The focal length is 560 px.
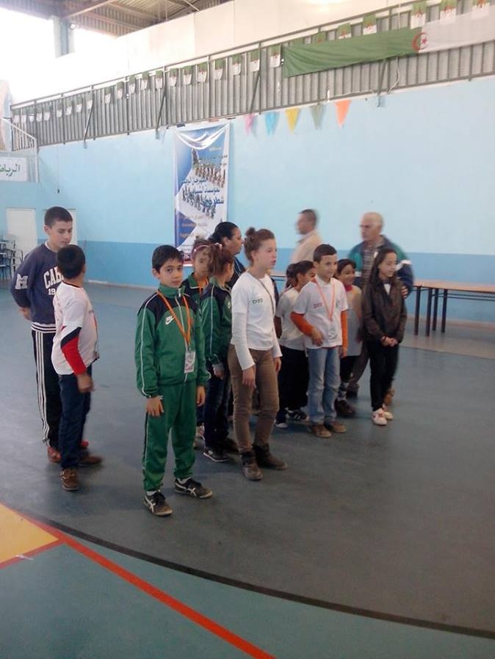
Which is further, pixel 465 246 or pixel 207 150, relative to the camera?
pixel 207 150

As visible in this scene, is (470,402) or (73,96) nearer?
(470,402)

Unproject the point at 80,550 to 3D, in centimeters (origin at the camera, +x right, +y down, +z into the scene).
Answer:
(-68, 90, 228)

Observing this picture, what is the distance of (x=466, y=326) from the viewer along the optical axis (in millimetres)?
7621

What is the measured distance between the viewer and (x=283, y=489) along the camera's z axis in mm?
2848

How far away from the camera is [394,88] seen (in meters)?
8.02

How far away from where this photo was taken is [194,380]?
2.62m

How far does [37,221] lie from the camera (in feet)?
46.2

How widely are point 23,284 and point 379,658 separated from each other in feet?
8.17

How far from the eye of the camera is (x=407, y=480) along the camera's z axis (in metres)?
2.97

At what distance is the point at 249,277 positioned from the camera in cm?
289

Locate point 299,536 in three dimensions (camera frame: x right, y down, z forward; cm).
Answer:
(22, 89, 240)

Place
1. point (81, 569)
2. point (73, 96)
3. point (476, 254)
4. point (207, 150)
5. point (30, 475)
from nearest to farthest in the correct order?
1. point (81, 569)
2. point (30, 475)
3. point (476, 254)
4. point (207, 150)
5. point (73, 96)

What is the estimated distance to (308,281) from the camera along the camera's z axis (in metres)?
3.64

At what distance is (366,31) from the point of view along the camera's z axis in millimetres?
8195

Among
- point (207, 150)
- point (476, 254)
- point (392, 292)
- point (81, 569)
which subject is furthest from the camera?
point (207, 150)

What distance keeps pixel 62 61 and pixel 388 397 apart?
12210 millimetres

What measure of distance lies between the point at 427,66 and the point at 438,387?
5.18 meters

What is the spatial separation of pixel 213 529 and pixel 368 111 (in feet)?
24.3

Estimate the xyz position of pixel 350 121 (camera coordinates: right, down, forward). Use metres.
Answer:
(1.56, -3.15, 8.46)

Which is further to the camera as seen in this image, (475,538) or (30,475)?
(30,475)

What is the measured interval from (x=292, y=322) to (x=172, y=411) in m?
1.39

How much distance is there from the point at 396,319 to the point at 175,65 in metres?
8.97
